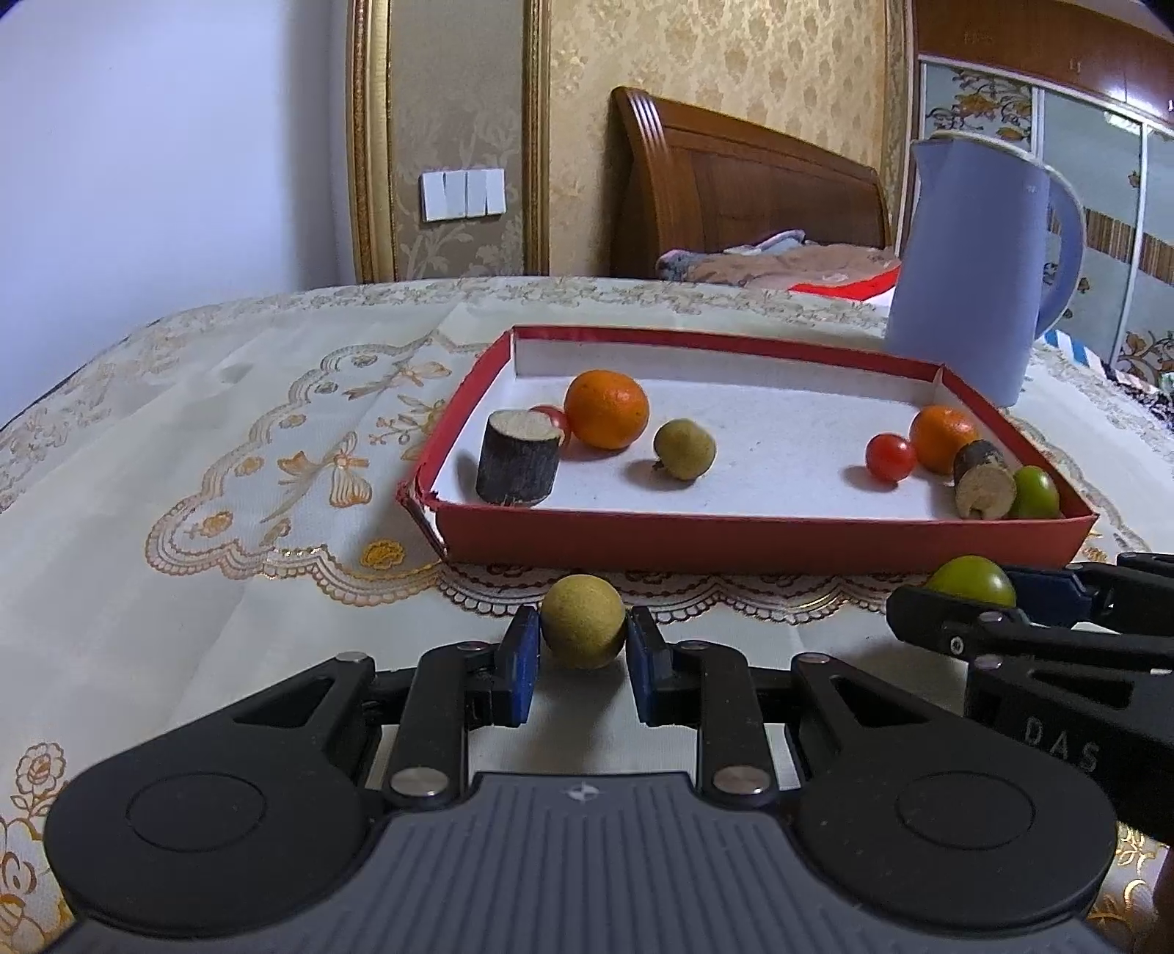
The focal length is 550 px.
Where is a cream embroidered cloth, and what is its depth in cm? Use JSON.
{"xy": [221, 456], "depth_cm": 27.6}
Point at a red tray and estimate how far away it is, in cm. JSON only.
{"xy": [756, 530], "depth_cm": 18.7}
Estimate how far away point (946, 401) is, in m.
0.332
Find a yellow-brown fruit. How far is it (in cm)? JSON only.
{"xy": [684, 450], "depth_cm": 24.8}
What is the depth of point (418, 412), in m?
0.314
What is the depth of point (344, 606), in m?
0.188
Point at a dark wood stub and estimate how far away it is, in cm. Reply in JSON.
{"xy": [518, 459], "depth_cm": 22.7}
